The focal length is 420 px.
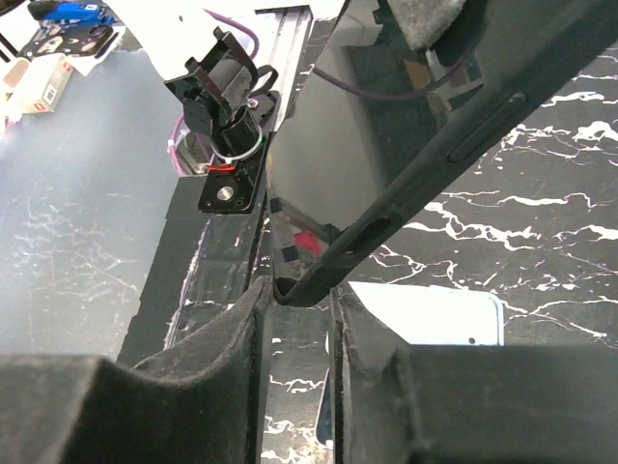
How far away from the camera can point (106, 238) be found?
1.741 ft

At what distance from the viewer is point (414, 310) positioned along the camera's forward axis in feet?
1.25

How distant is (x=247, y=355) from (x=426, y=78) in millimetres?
71

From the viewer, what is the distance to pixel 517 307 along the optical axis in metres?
0.36

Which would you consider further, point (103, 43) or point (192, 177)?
point (103, 43)

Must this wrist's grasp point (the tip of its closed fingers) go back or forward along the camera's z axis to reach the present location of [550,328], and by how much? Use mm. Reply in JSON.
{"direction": "forward", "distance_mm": 199}

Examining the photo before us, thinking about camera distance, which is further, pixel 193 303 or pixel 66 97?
pixel 66 97

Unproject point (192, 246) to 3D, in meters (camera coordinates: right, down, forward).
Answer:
(-0.134, 0.017, 0.488)

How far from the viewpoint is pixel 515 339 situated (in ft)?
1.15

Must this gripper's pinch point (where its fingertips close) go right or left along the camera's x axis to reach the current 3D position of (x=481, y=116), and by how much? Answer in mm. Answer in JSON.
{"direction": "right", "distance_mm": 33}

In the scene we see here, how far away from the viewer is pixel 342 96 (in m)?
0.12

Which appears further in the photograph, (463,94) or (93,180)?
(93,180)

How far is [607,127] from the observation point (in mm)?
432

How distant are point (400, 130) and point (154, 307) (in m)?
0.42

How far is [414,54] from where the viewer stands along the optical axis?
9.0 centimetres

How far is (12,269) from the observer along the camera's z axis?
54.7cm

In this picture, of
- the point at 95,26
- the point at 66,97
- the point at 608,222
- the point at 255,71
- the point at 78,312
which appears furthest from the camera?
the point at 95,26

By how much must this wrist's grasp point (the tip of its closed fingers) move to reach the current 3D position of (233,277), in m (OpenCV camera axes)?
(-0.079, 0.030, 0.305)

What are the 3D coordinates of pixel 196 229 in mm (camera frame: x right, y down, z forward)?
(-133, -3, 500)

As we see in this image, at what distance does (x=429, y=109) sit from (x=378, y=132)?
0.061ft

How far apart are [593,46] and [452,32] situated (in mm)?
25

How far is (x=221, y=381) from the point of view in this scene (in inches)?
2.81

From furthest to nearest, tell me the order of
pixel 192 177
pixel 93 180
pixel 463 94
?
pixel 93 180 > pixel 192 177 > pixel 463 94

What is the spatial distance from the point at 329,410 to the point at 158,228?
300 mm

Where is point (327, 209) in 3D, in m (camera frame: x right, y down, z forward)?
(0.005, -0.006, 0.118)

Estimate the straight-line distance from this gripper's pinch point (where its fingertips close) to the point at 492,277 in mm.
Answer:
291
